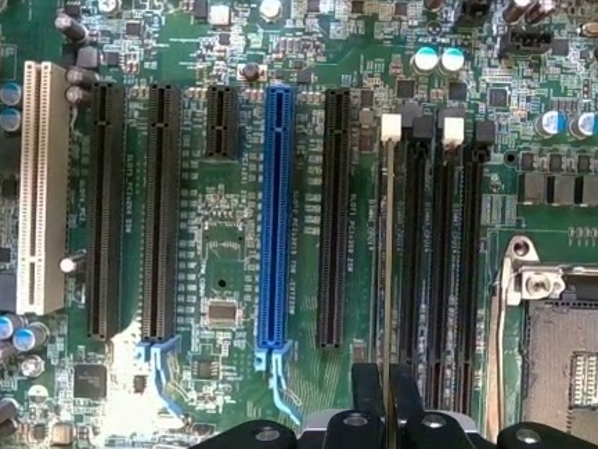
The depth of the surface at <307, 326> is 199mm.
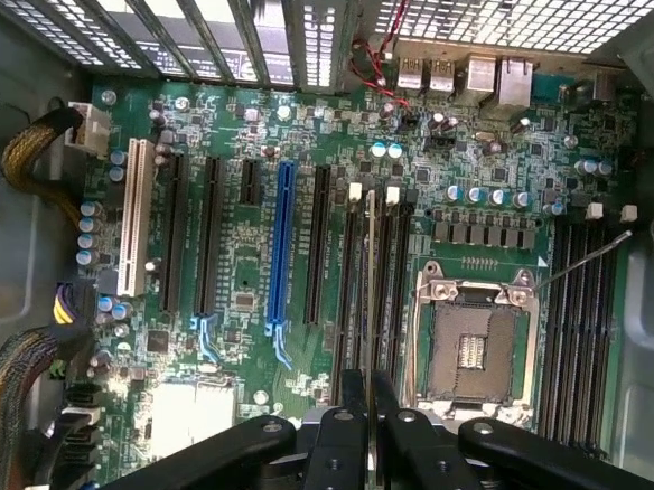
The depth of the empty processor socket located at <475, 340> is 257mm.
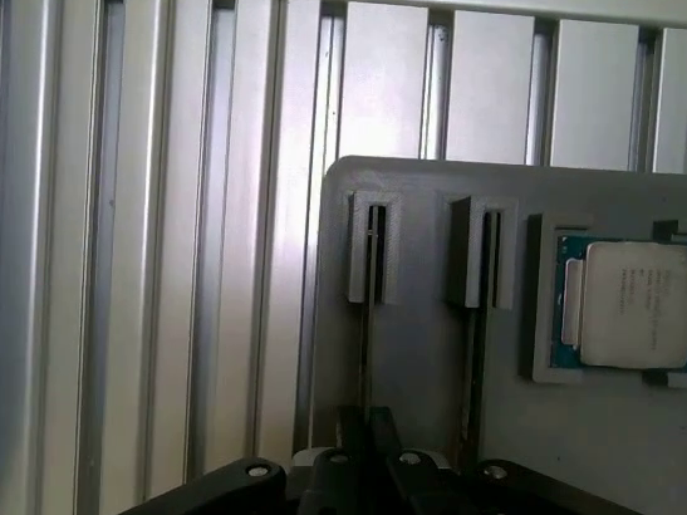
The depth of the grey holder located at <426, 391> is 176mm.
